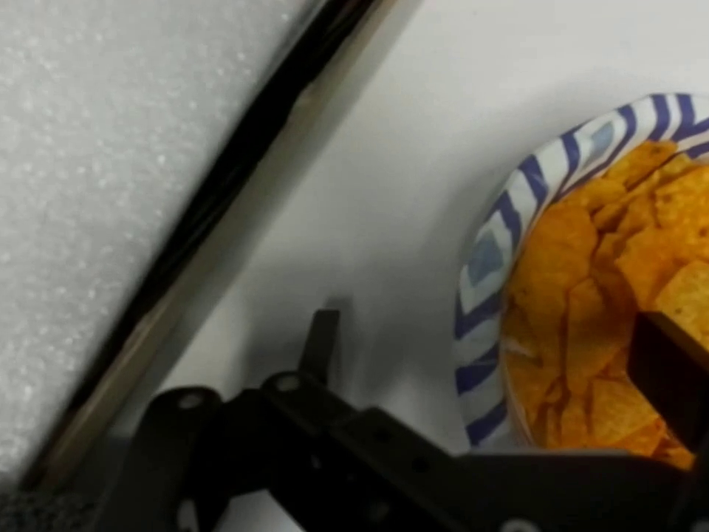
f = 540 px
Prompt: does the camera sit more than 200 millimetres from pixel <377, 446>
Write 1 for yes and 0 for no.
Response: 0

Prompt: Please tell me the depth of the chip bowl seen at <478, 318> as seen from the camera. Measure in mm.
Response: approximately 143 millimetres

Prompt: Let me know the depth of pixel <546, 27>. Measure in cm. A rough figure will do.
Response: approximately 18 centimetres

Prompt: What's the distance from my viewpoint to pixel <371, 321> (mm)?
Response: approximately 166 millimetres

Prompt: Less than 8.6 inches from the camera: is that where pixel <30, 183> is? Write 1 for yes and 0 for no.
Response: 1

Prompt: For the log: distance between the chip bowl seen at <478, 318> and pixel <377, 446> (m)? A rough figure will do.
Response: approximately 0.06 metres

